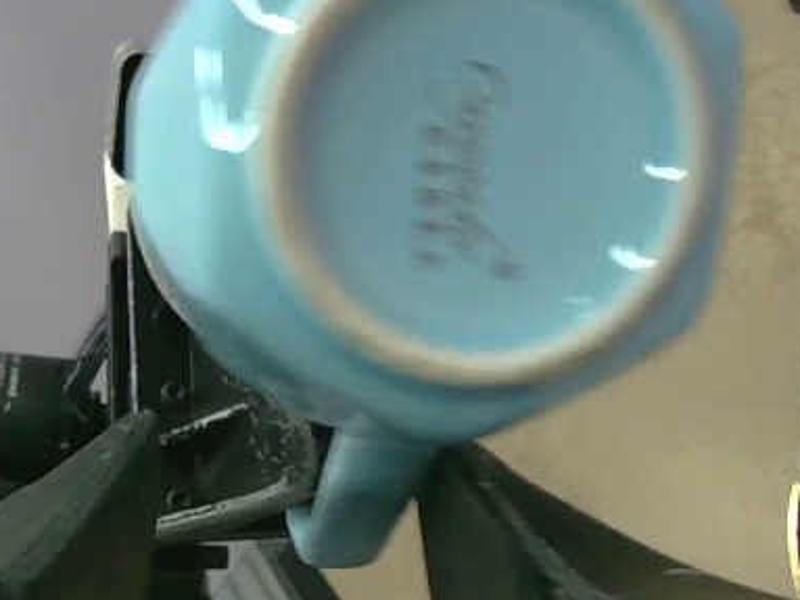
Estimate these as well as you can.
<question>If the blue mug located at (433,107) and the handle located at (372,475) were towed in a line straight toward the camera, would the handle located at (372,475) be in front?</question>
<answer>no</answer>
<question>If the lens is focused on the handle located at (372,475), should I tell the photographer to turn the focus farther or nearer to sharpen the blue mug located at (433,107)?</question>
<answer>nearer</answer>
